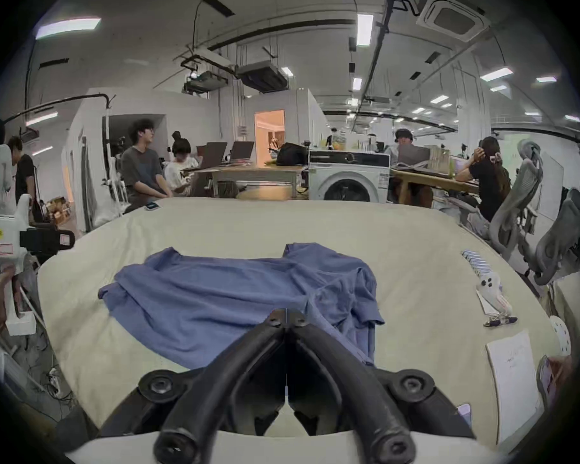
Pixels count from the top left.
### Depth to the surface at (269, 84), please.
Approx. 4.45 m.

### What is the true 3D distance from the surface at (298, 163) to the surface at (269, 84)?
Approx. 5.29 m.

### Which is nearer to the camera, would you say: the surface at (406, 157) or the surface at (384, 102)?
The surface at (406, 157).

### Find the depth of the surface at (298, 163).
Approx. 1.24 m.

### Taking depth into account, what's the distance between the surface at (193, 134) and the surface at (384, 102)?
Approx. 7.56 m.

